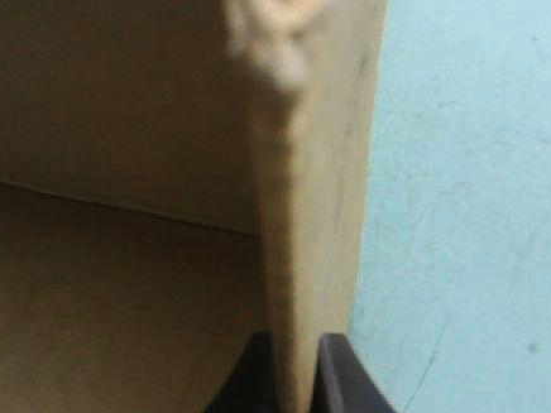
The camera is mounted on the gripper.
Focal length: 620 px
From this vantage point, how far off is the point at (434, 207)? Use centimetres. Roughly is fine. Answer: That's 26 cm.
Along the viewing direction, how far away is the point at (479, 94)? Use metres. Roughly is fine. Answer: About 0.30 m.
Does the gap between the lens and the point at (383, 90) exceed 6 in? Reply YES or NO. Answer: YES
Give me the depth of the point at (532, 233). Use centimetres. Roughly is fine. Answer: Its depth is about 26 cm.
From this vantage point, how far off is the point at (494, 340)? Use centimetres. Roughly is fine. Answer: 23 cm, roughly.
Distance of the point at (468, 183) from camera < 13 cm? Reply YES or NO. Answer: NO
